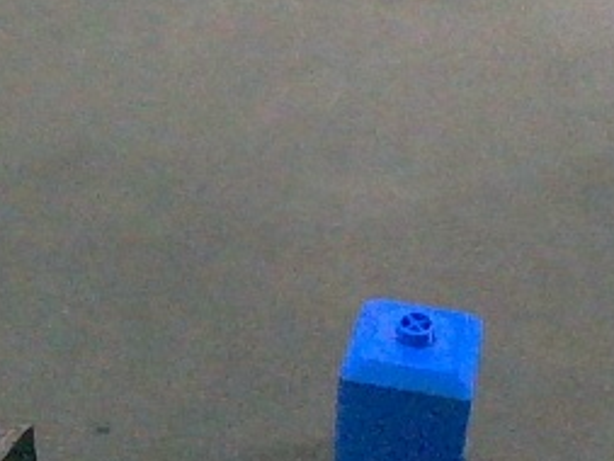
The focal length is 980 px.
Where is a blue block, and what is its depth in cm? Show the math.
Position in the image: (408, 367)
Edge pixels: (337, 407), (467, 426)
Apparent size = sqrt((467 - 337)**2 + (426 - 407)**2) = 131 px
Real size ~ 4.5 cm
Distance = focal length * real size / apparent size = 980 * 4.5 / 131 = 33.7 cm
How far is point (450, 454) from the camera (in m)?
0.336
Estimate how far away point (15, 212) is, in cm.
54.8
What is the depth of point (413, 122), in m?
0.675
